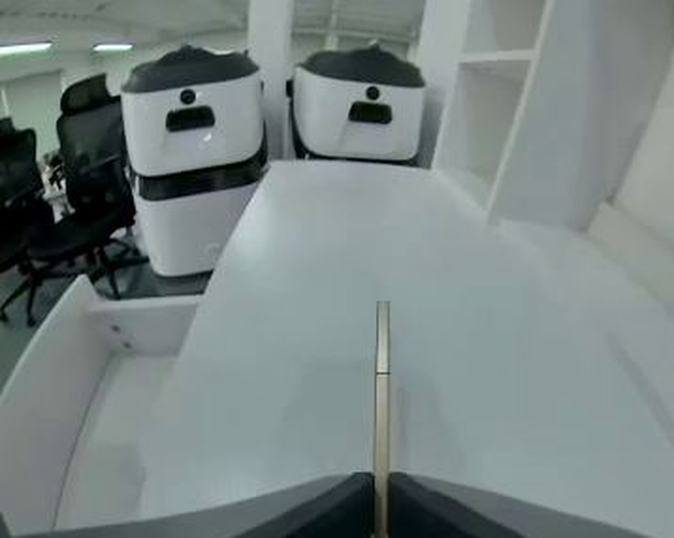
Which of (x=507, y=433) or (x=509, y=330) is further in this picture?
(x=509, y=330)

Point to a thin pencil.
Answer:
(379, 395)

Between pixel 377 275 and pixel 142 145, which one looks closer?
pixel 377 275

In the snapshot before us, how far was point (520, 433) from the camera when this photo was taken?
0.14 metres

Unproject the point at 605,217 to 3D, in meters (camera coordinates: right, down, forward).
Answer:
(0.464, -0.119, 0.383)

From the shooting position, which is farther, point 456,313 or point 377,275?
point 377,275

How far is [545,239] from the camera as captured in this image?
0.38 meters

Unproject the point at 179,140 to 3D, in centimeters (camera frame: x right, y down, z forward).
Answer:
(-56.2, -47.5, 97.4)

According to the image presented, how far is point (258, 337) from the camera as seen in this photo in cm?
21.3

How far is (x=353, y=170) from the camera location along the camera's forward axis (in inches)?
23.74

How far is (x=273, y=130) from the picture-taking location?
4.566 ft

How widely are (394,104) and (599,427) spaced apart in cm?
121.9

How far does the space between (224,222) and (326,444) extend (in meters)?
1.18

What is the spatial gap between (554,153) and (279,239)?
1.352ft

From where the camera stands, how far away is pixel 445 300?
0.25 meters

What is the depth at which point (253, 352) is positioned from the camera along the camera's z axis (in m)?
0.20

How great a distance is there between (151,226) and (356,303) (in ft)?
3.87

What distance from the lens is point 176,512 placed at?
4.19 inches
